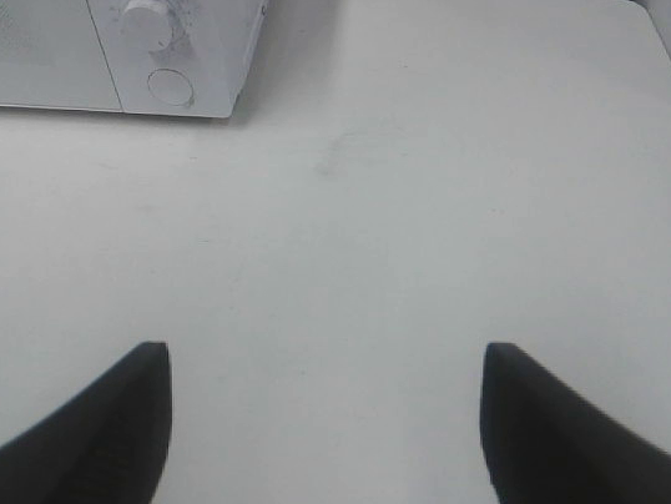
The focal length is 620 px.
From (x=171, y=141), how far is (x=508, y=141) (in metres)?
0.285

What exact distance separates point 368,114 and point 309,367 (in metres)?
0.253

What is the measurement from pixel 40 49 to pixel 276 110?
7.60 inches

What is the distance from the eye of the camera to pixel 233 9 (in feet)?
1.618

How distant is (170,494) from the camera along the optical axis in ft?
1.143

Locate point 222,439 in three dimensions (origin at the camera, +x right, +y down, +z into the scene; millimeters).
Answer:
(-65, 108, 367)

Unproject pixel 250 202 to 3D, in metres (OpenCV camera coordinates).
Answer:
(-0.066, -0.038, 0.481)

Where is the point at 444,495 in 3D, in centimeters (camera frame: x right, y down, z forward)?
(5.9, 13.2, 34.7)

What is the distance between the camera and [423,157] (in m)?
0.514

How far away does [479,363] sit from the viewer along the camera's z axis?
0.396 m

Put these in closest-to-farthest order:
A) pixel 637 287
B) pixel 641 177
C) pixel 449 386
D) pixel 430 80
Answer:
1. pixel 449 386
2. pixel 637 287
3. pixel 641 177
4. pixel 430 80

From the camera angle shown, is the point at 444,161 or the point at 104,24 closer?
the point at 104,24

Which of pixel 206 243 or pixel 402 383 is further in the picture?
pixel 206 243

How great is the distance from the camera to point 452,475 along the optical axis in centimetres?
35.4

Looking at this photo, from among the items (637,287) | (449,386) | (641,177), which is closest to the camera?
(449,386)

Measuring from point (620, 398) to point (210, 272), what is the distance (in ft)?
0.902

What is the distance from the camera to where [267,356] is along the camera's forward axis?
39.9 cm

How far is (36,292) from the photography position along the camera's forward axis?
1.403 ft

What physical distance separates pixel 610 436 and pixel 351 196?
406 millimetres

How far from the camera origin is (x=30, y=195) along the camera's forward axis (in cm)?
48.4

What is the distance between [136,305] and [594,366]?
298 millimetres

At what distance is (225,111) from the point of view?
0.514m

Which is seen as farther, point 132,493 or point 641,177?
point 641,177
